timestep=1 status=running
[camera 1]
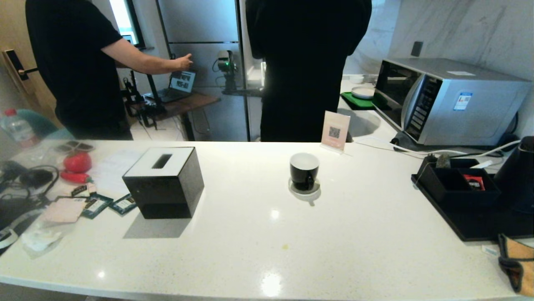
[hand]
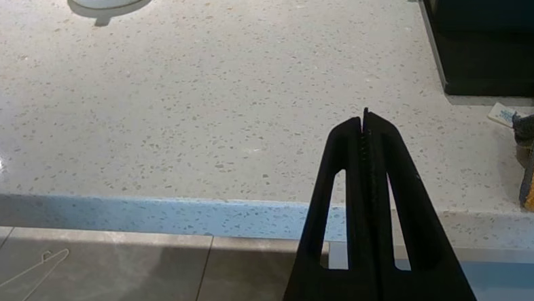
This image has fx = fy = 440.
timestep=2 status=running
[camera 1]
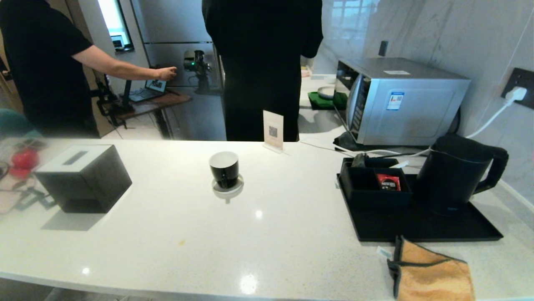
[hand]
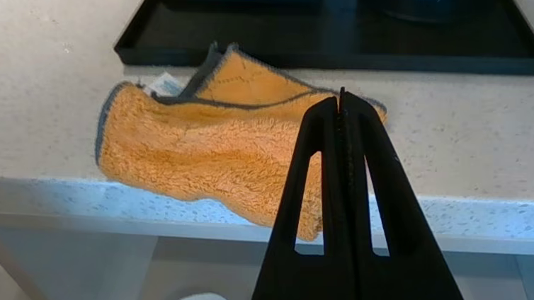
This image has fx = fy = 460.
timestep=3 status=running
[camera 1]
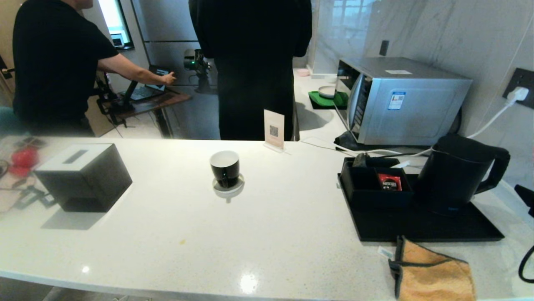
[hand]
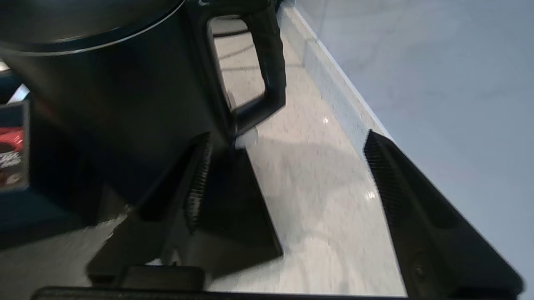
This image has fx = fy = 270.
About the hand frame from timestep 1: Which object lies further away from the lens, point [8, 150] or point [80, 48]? point [80, 48]
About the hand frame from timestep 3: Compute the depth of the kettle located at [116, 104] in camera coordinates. approximately 6.8 inches
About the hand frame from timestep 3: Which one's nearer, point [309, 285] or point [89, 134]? point [89, 134]
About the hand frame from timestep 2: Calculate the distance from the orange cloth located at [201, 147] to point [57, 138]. approximately 4.9 inches
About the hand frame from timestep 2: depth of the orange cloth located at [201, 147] approximately 11.1 inches
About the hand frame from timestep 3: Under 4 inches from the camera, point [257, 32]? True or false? false
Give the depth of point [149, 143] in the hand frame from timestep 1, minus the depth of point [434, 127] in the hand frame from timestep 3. 5.0 inches
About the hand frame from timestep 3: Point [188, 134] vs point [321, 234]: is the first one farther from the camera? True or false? false
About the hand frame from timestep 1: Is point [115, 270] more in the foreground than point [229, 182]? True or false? false
